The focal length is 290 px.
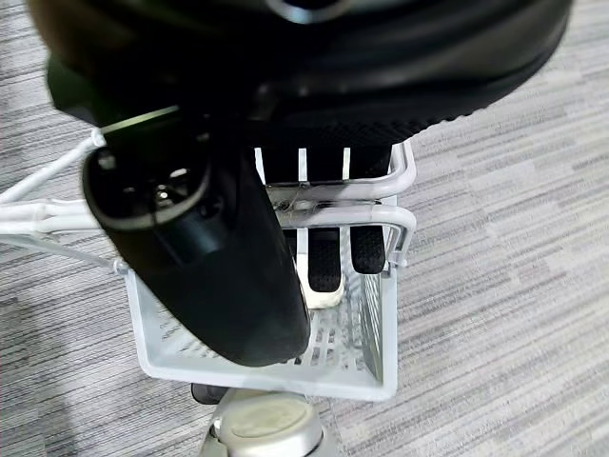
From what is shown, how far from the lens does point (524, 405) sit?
1.888 feet

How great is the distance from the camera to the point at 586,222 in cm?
69.3

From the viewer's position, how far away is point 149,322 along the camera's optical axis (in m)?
0.285

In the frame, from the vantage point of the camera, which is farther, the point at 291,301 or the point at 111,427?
the point at 111,427

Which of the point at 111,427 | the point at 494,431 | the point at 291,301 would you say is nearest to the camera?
the point at 291,301

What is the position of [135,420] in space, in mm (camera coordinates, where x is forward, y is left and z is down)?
(504, 296, 321)

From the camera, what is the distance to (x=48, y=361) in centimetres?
51.0

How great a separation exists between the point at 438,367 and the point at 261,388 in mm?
455

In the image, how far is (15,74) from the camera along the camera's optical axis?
0.628 meters

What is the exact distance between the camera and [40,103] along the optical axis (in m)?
0.619

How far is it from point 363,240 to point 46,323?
2.161 feet

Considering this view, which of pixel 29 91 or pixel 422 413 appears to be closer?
pixel 422 413

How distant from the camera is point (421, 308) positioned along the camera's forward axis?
23.62 inches

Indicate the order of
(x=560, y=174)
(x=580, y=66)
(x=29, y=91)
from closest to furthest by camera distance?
(x=29, y=91) → (x=560, y=174) → (x=580, y=66)

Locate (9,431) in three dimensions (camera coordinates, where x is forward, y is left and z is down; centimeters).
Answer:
(47.6, 50.6, 33.4)

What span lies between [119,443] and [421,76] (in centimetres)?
67.7

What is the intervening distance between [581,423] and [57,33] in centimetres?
91.1

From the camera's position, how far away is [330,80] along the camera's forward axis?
4.6 cm

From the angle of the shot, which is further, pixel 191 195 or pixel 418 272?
pixel 418 272

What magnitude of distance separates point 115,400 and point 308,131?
25.16 inches

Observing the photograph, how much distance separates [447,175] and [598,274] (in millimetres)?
418

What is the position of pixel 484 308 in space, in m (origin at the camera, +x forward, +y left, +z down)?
(0.614, -0.388, 0.152)

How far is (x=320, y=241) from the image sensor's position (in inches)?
4.88
